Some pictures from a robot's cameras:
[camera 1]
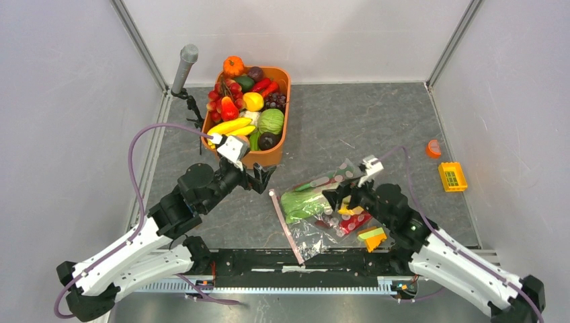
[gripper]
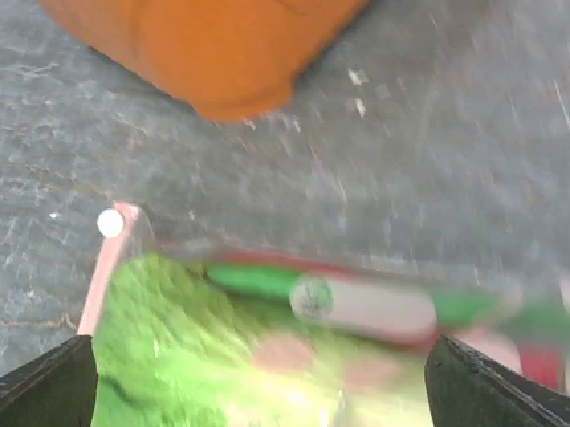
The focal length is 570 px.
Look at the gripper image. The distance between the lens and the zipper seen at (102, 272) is 339 millimetres.
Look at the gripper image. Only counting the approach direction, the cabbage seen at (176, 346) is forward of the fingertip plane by 60 millimetres.
